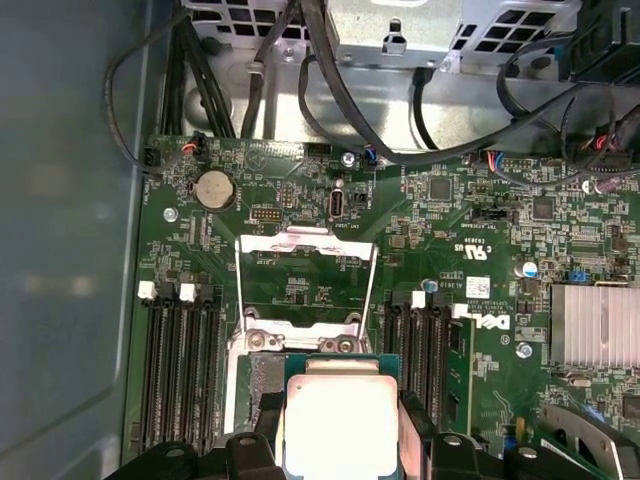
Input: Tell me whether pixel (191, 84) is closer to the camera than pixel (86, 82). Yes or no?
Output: no
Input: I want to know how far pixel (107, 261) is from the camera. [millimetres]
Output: 187
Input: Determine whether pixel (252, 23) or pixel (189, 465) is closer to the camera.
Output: pixel (189, 465)
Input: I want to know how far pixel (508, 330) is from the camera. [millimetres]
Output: 214
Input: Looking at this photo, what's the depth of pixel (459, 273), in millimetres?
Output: 215
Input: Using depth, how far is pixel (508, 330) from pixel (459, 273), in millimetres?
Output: 41
